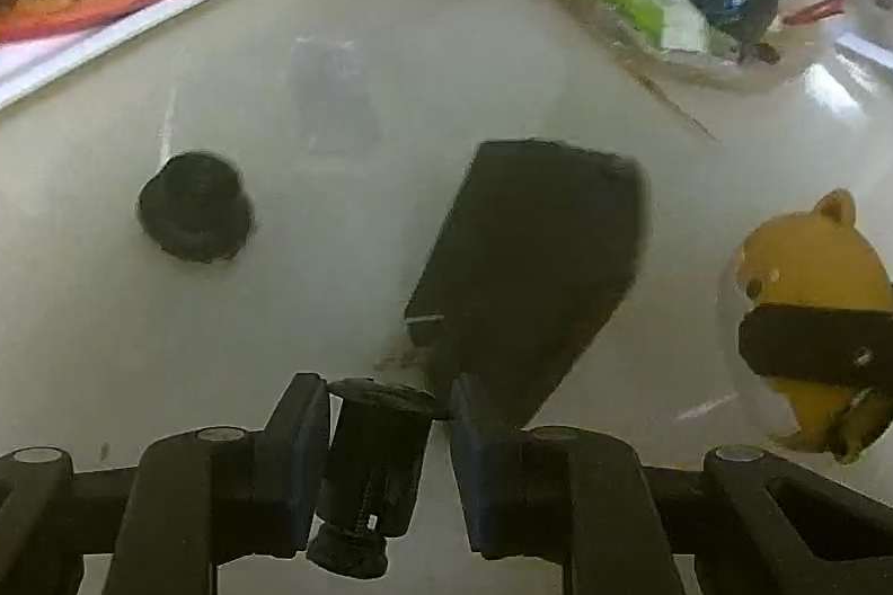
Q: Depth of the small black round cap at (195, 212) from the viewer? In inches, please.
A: 11.0 inches.
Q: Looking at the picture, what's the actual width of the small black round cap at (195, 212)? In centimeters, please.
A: 3.9 centimeters.
